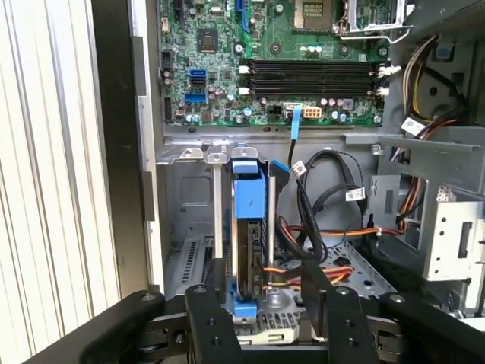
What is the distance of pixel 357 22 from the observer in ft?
1.046

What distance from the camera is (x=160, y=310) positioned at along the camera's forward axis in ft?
0.337

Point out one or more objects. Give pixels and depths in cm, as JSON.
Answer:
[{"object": "disk", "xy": [249, 228], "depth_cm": 21.5}]

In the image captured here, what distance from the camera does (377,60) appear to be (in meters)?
0.330

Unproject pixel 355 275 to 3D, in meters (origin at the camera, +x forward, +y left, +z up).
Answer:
(0.315, -0.120, -0.099)

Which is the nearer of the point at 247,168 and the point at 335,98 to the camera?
the point at 247,168

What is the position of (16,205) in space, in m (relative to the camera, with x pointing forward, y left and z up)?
(0.354, 0.270, -0.028)

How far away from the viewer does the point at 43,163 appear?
0.347m

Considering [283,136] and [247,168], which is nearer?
[247,168]

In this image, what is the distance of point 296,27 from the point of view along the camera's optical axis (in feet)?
1.040

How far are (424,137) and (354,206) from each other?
0.111 m

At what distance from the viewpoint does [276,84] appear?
32.3 cm

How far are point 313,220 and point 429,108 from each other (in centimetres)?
20.0

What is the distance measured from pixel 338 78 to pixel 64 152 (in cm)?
32.1

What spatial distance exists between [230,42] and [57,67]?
191 mm

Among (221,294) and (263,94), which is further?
(263,94)

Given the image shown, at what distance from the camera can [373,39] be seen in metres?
0.319

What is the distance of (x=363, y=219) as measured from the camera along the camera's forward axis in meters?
0.322
